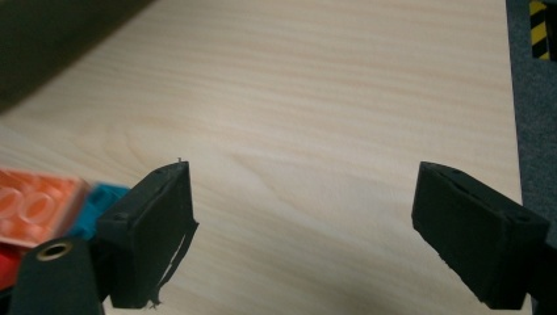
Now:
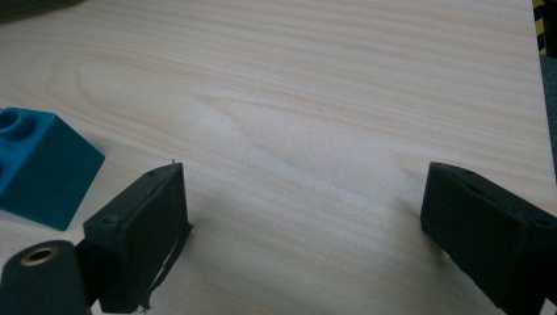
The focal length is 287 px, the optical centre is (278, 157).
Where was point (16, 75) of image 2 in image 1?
[78, 138]
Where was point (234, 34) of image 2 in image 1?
[255, 95]
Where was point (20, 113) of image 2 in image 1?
[109, 193]
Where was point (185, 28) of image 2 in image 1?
[213, 89]
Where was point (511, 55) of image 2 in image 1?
[489, 109]
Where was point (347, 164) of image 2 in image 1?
[354, 213]
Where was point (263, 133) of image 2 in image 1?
[285, 187]
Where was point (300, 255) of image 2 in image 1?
[319, 290]
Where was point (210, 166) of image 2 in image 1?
[244, 217]
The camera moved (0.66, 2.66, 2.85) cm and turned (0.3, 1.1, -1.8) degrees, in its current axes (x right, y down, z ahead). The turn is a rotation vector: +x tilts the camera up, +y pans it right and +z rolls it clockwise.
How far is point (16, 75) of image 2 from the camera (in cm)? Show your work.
In image 1: (78, 138)
Lens distortion: small
Corrected for the turn = (78, 138) rotated by (-0.3, -1.1, 1.8) degrees = (70, 133)
Disparity in y = 133 - 75 = 58 px
Pixels from centre = 133 - 157 = -24 px
Depth = (focal length * move down - pixels from centre * move ahead) / disparity = (287 * 2.66 - (-24) * 2.85) / 58 = (763.42 - (-68.4)) / 58 = 831.82 / 58 = 14.3 cm
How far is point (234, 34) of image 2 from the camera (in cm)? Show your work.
In image 1: (255, 95)
Lens distortion: small
Corrected for the turn = (255, 95) rotated by (-0.3, -1.1, 1.8) degrees = (251, 96)
Disparity in y = 96 - 34 = 62 px
Pixels from centre = 96 - 157 = -61 px
Depth = (focal length * move down - pixels from centre * move ahead) / disparity = (287 * 2.66 - (-61) * 2.85) / 62 = (763.42 - (-173.85)) / 62 = 937.27 / 62 = 15.1 cm
